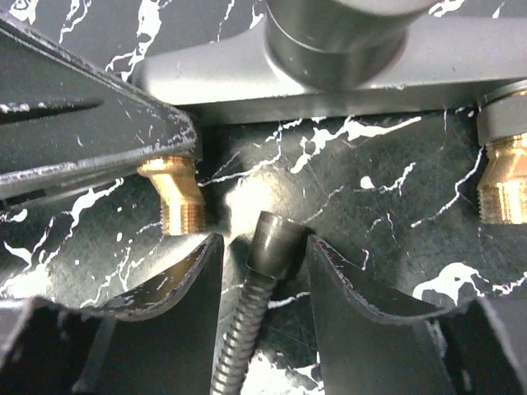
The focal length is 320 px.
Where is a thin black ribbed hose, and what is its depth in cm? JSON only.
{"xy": [236, 351], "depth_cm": 14.6}
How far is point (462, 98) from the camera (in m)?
0.129
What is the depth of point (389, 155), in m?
0.150
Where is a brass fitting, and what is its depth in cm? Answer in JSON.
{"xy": [502, 188], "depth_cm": 11.6}
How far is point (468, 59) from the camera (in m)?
0.113
